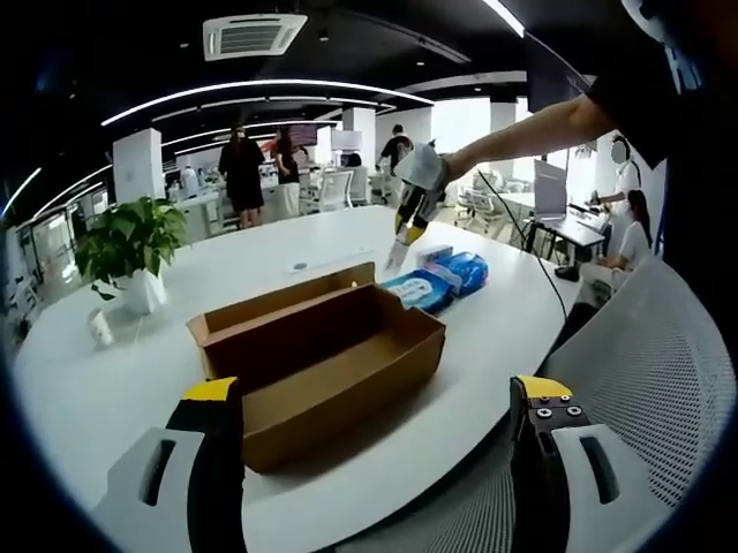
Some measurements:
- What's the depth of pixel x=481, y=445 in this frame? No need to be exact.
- Roughly 23 centimeters from the viewpoint.
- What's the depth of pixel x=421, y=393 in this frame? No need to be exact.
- Roughly 31 centimeters from the viewpoint.
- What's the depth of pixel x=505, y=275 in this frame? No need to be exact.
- Roughly 62 centimeters from the viewpoint.
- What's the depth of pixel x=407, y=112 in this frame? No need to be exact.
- Roughly 552 centimeters from the viewpoint.
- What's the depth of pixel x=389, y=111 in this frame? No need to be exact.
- Roughly 593 centimeters from the viewpoint.
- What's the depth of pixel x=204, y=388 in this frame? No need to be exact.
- Roughly 8 centimeters from the viewpoint.
